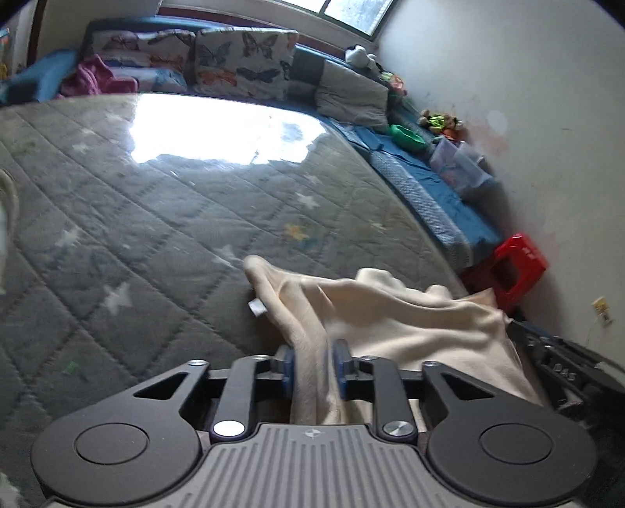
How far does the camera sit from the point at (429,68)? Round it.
Approx. 1.9 metres
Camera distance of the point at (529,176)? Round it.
Approx. 1.4 metres
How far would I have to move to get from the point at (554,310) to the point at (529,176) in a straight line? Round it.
Approx. 0.9 metres
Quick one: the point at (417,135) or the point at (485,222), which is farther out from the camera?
The point at (417,135)
